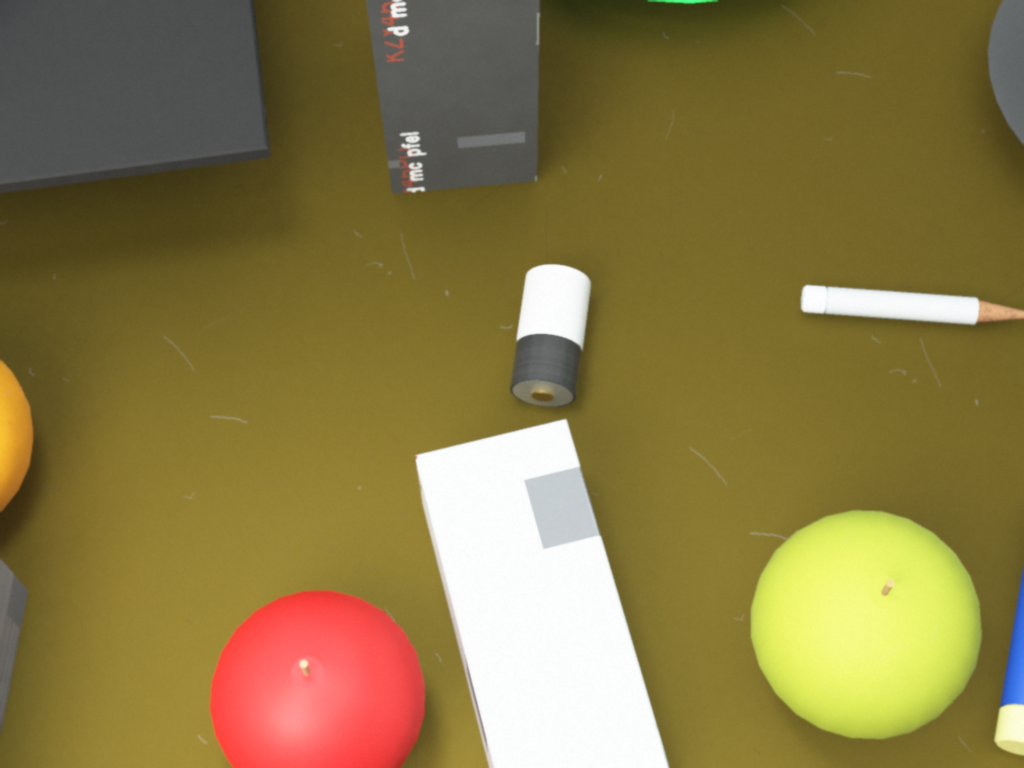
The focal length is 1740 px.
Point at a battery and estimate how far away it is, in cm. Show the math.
Position in the image: (550, 336)
Edge pixels: (541, 406), (559, 266)
Size in the image = √((559 - 541)² + (406 - 266)²) = 141 px
Physical size ≈ 5.5 cm
Depth = focal length × physical size / size in the image = 1740 × 5.5 / 141 = 67.9 cm
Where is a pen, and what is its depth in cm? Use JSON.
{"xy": [903, 305], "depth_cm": 69.0}
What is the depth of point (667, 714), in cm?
63.4
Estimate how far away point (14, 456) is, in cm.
63.0
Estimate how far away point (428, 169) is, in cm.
70.9
